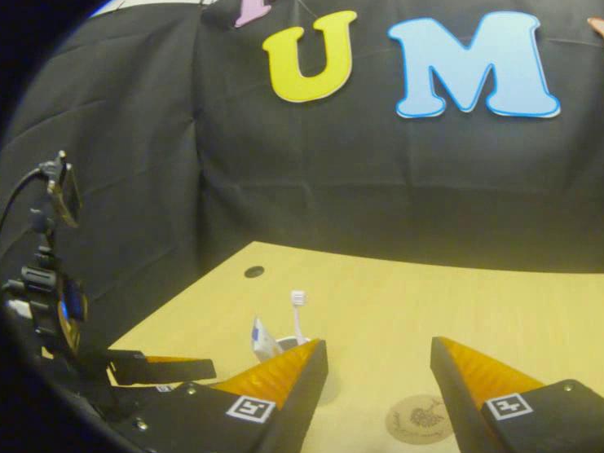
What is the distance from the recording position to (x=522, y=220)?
0.392m

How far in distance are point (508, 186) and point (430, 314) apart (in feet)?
1.074

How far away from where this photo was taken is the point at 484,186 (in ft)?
1.410

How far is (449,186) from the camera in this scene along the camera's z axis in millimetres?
486

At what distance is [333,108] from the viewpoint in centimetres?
60.7

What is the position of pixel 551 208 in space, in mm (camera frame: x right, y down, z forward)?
(476, -43, 337)

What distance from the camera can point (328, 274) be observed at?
0.546m

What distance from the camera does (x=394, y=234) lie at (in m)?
0.624

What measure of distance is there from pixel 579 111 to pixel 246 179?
92.4 cm

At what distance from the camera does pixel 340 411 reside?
245 mm

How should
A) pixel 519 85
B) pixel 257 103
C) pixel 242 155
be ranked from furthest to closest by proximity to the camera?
pixel 242 155, pixel 257 103, pixel 519 85

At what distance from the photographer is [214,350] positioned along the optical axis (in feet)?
1.285

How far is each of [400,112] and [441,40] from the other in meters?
0.224

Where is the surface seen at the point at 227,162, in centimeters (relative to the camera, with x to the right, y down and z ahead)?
(-27.2, -24.7, 87.8)

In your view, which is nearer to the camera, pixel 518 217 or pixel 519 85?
pixel 519 85

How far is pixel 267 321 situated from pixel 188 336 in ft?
0.560

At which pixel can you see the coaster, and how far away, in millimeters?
(420, 420), 198 millimeters

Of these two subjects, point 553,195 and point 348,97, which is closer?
point 553,195
